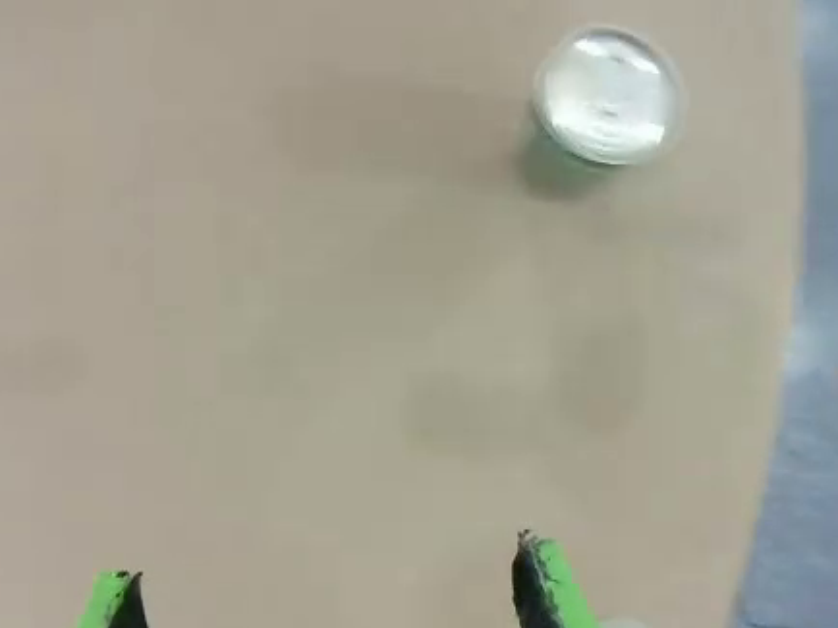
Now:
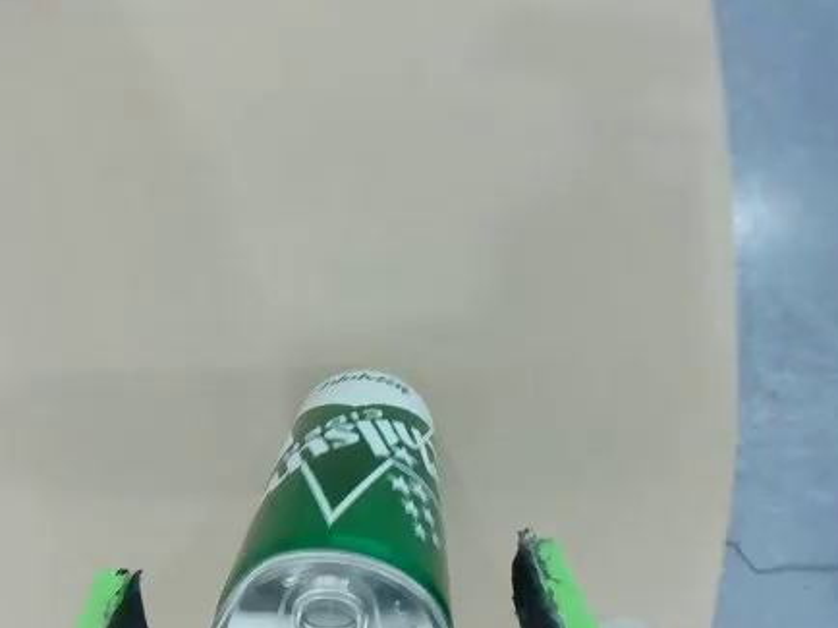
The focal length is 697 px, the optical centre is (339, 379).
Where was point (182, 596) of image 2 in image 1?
[378, 274]
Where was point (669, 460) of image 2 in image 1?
[752, 242]
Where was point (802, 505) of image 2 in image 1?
[804, 567]
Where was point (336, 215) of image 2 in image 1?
[556, 22]
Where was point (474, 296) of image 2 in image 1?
hidden
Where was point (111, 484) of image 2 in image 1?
[350, 169]
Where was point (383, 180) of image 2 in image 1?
[587, 10]
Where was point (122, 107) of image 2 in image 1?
out of view
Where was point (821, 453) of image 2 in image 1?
[829, 519]
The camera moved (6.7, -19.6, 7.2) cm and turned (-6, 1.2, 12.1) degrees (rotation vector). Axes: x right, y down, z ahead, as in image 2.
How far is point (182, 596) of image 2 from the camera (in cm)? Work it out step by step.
Match in image 1: (378, 274)
Lens distortion: too large to triangulate
Depth by eye ≈ 29.8 cm
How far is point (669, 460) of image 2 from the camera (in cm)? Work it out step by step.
Match in image 1: (752, 242)
Lens distortion: too large to triangulate
Depth by eye ≈ 26.6 cm
